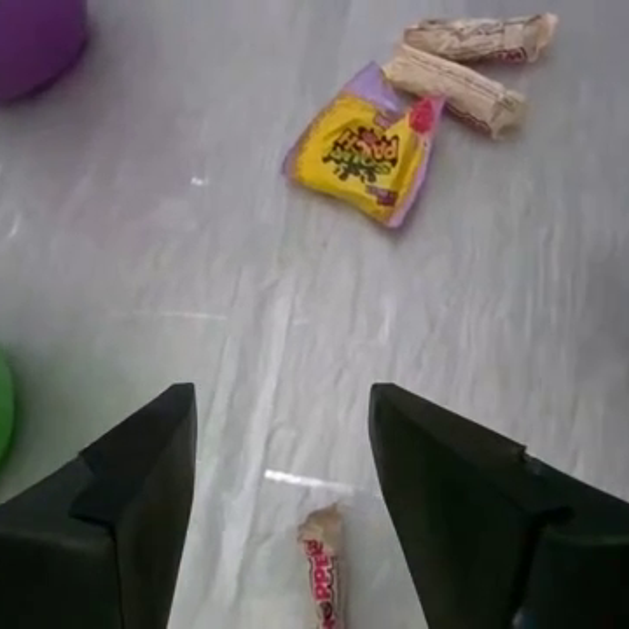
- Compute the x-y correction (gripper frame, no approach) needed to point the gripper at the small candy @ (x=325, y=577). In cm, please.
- 2.8 cm to the right, then 12.6 cm down.
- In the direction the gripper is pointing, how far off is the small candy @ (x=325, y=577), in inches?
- 3.5 in.
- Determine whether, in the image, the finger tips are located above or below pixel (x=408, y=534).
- Above.
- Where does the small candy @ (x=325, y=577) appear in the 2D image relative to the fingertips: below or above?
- Below.
